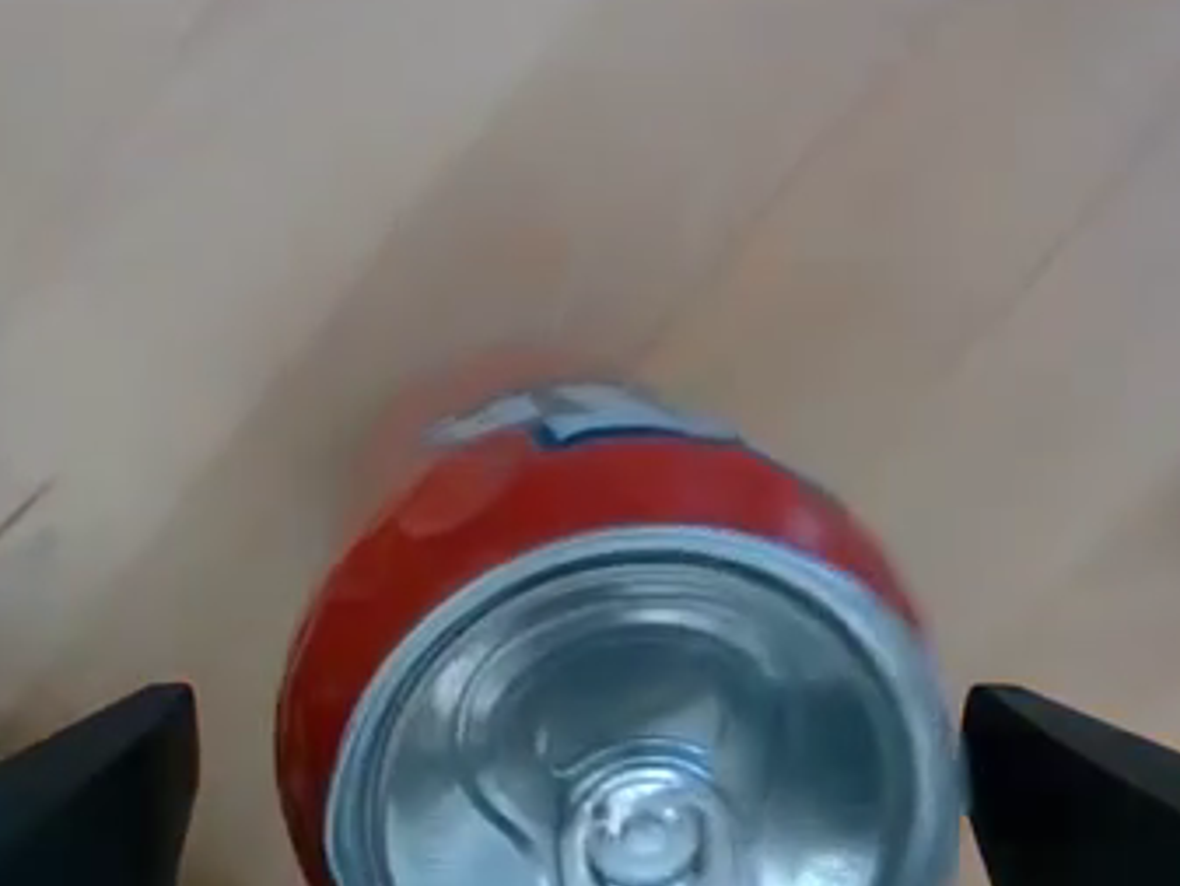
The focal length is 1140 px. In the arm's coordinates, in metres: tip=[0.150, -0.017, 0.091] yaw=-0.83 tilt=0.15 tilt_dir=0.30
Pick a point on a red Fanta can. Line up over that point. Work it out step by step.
Red Fanta can: pixel (614, 782)
Going straight down, the gripper lands at: (570, 731)
Error right in the image ≈ 0.003 m
Error up in the image ≈ -0.003 m
Image right, in the arm's axes = (cos(yaw), sin(yaw)) = (cos(-0.83), sin(-0.83)) = (0.675, -0.738)
Image up, in the arm's axes = (-sin(yaw), cos(yaw)) = (0.738, 0.675)
Move = error right × image right + error up × image up = 0.003 × (0.675, -0.738) + (-0.003) × (0.738, 0.675) = (0.000, -0.004) m
Goal = tip + move = (0.150, -0.017) + (0.000, -0.004) = (0.150, -0.021) m
Distance to move = √(0.000² + (-0.004)²) = 0.004 m
Lined up to begin with (within 0.02 m)? 0.004 < 0.02, so yes
